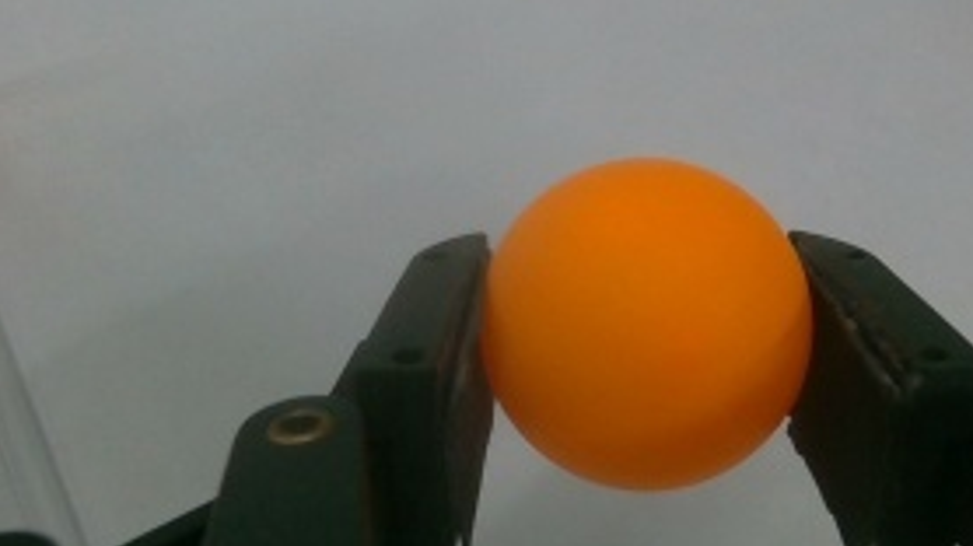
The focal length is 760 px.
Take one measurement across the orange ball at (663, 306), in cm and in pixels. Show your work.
Physical size ≈ 3.5 cm
Edges: (531, 440), (761, 209)
Size in pixels = sqrt((761 - 531)^2 + (440 - 209)^2) = 326 px
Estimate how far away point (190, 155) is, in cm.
19.2
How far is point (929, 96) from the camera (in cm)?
25.8
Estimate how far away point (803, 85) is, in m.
0.248
